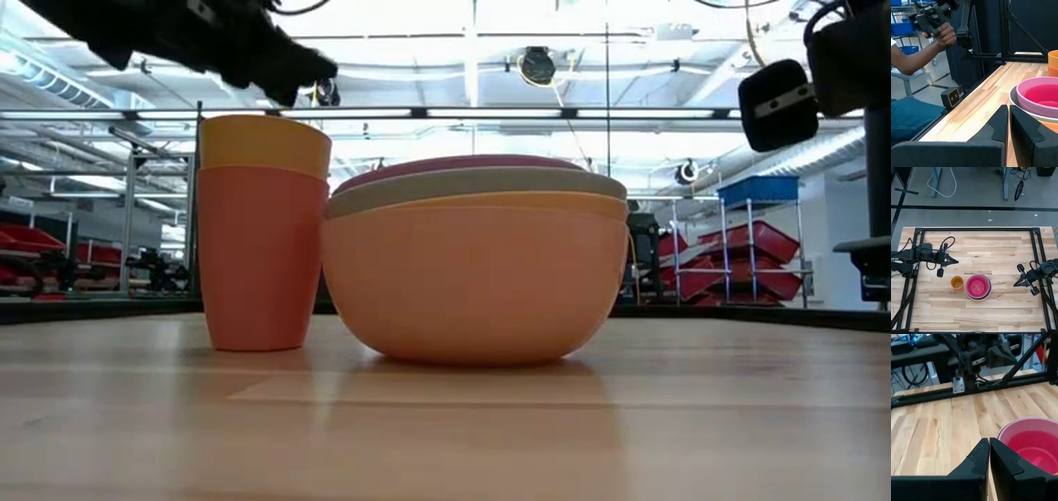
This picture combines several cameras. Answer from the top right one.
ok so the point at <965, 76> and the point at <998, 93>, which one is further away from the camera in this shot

the point at <965, 76>

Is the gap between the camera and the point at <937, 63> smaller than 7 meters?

yep

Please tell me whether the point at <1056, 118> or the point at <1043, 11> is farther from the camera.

the point at <1043, 11>

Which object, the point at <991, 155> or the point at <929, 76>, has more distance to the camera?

the point at <929, 76>

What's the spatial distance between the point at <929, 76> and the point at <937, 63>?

~0.709 meters

